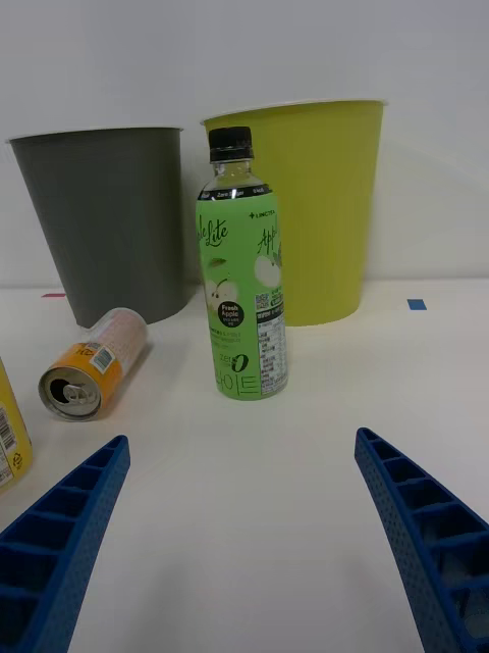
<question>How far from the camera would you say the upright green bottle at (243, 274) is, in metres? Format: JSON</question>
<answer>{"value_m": 0.288}</answer>
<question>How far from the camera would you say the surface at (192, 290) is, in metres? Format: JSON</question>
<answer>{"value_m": 0.632}</answer>
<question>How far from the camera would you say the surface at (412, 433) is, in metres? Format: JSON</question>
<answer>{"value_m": 0.282}</answer>
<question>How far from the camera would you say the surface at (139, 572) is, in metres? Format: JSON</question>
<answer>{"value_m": 0.203}</answer>
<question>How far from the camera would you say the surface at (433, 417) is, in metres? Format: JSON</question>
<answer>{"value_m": 0.295}</answer>
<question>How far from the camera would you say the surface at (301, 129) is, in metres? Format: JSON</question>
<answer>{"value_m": 0.365}</answer>
